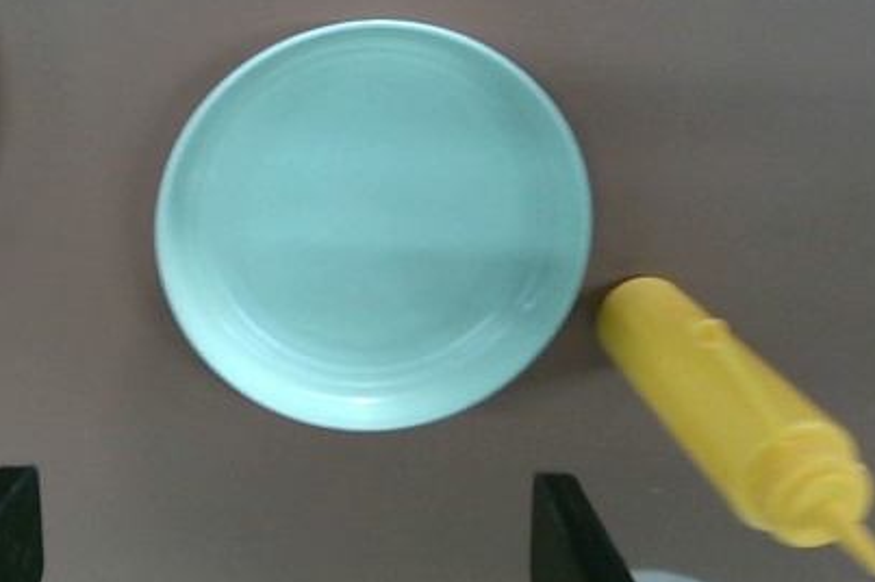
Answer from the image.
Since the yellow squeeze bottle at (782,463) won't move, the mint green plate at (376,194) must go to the right in the image to meet it.
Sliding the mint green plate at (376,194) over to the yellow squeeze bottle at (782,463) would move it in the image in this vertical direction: down.
